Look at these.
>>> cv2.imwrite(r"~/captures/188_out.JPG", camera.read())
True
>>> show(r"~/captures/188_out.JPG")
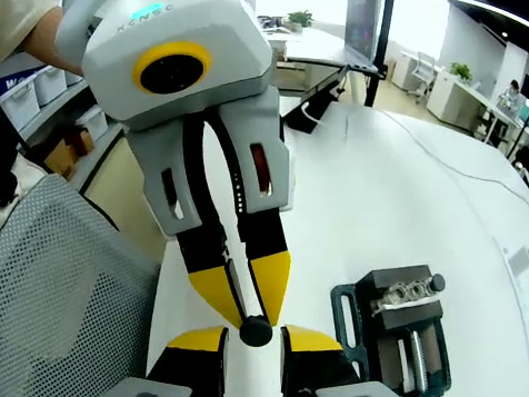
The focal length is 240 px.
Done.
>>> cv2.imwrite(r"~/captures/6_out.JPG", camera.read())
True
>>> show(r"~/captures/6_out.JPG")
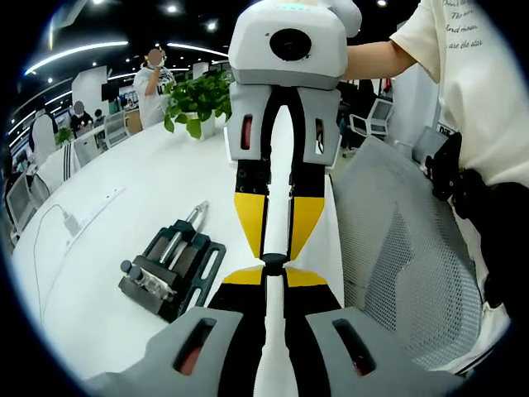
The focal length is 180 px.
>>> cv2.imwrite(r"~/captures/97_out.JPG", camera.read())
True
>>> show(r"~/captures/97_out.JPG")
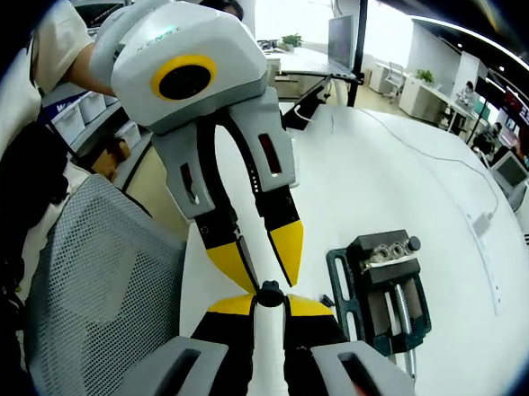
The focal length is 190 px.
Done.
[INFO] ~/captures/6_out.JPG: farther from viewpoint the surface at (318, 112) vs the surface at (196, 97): surface at (196, 97)
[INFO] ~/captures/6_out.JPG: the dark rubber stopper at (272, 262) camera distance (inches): 5
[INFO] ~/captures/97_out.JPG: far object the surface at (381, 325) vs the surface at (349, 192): surface at (349, 192)
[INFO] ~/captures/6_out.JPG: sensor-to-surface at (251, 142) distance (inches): 5
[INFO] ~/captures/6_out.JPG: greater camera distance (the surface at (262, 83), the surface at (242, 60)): surface at (262, 83)
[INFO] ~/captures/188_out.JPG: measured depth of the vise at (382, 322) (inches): 7
